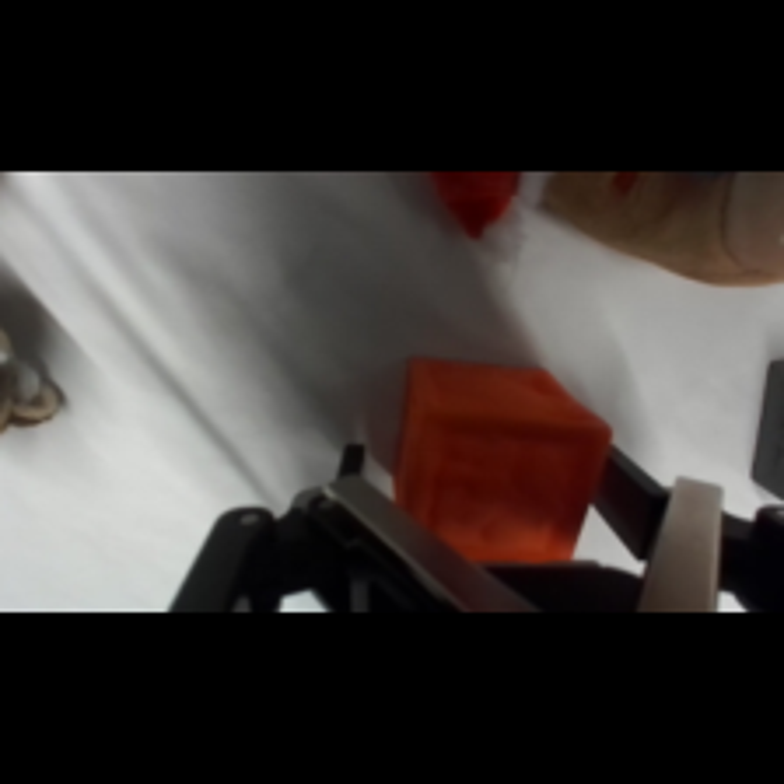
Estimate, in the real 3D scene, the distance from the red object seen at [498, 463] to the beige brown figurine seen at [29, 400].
around 16.2 cm

